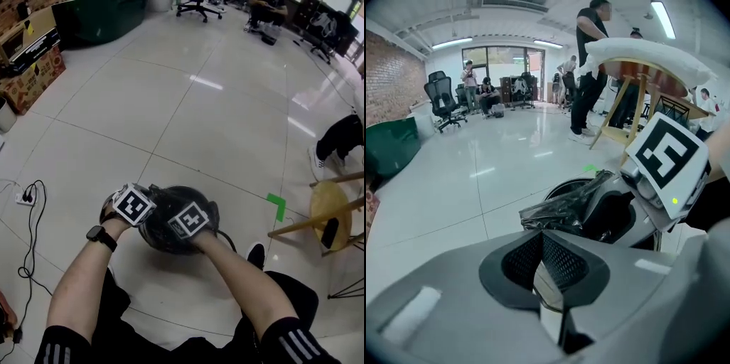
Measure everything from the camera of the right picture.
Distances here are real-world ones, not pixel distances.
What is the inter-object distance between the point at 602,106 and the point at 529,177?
388.8cm

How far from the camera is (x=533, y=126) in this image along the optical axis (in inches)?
59.40

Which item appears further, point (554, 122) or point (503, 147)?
point (554, 122)

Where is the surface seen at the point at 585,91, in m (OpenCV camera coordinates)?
(0.429, -0.990, 0.939)

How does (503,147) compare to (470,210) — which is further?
(503,147)

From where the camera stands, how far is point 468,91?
81.73 inches

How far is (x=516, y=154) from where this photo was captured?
0.885 meters

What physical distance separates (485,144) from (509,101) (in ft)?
10.166

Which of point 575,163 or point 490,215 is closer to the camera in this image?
point 490,215

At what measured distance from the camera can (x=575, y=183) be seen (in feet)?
0.820

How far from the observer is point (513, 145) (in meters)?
1.005

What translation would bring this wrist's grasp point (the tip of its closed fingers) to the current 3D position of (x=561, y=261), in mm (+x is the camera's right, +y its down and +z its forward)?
(13, 18, -32)

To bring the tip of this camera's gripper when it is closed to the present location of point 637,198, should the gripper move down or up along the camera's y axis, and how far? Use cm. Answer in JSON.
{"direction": "up", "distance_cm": 2.9}

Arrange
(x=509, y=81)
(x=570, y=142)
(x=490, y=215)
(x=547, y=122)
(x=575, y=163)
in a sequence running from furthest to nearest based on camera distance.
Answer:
(x=509, y=81) > (x=547, y=122) > (x=570, y=142) > (x=575, y=163) > (x=490, y=215)

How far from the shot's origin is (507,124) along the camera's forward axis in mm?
1545

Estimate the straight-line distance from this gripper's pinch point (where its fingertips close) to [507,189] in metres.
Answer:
0.547

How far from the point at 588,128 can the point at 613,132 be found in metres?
1.077

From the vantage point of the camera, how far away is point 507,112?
2.479m

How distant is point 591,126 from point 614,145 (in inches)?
29.21

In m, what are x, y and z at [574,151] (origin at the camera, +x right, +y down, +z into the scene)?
(0.248, -0.285, 0.987)

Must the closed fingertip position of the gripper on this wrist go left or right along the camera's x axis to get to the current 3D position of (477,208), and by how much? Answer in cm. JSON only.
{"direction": "left", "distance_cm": 37.3}

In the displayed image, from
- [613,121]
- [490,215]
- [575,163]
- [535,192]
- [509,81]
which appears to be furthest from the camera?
[509,81]

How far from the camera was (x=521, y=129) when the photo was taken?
4.485 ft

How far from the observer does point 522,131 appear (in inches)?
52.48

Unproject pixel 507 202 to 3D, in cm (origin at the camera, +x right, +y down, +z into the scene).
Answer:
(-21.2, 11.3, 53.9)

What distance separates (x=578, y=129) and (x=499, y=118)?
1.700 m

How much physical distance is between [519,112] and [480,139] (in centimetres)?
181.4
